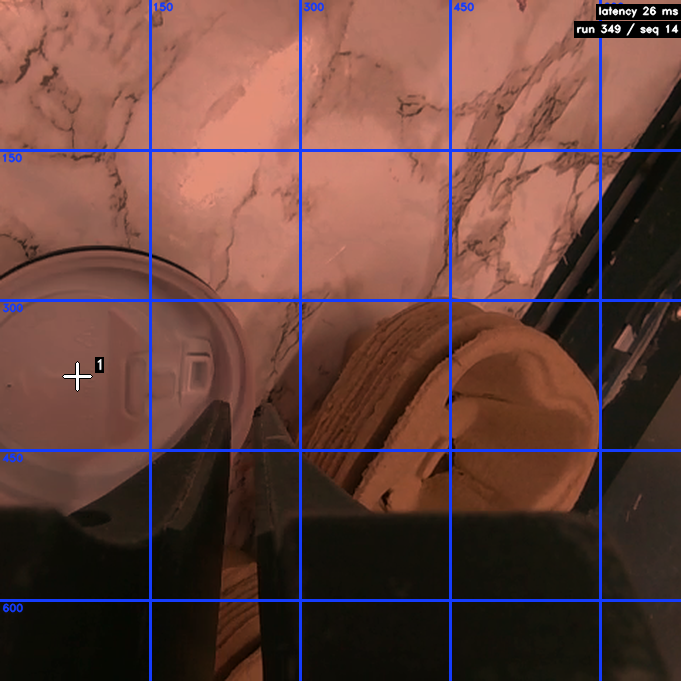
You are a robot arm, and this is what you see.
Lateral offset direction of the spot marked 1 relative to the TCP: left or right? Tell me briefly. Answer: The answer is left.
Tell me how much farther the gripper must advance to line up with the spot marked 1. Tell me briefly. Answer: Approximately 0.026 meters.
